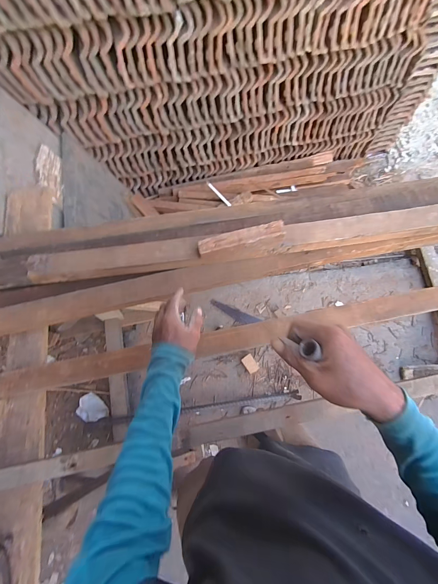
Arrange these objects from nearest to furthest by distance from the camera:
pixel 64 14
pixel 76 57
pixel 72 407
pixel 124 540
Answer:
pixel 124 540 → pixel 64 14 → pixel 76 57 → pixel 72 407

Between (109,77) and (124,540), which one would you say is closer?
(124,540)

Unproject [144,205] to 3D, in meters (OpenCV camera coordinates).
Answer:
(-0.395, -0.461, 1.488)

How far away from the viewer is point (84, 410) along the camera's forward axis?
1301 mm

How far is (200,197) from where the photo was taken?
5.176 ft

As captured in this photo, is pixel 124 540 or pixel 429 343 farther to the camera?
pixel 429 343

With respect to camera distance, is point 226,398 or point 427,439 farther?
point 226,398

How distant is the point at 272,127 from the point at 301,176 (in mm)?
348

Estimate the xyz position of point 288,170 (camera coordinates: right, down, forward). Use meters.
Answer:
(0.407, -0.717, 1.652)

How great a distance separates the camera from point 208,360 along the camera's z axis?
1388 mm

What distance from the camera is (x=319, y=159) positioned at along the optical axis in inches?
65.94

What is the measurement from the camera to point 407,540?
0.25 m

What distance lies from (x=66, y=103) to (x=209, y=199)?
2.495 ft

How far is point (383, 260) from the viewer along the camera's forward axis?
5.178 ft

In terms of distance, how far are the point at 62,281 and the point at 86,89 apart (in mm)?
889

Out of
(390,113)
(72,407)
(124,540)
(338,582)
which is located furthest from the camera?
(390,113)

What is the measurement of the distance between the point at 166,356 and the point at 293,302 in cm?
113.4

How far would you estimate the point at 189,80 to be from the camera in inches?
44.81

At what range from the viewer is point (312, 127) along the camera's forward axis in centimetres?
150.0

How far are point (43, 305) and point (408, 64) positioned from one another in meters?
1.85

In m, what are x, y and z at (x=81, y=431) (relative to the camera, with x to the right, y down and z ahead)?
(-0.630, 0.642, 1.289)

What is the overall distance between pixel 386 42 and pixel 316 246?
45.98 inches

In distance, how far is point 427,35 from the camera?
49.67 inches
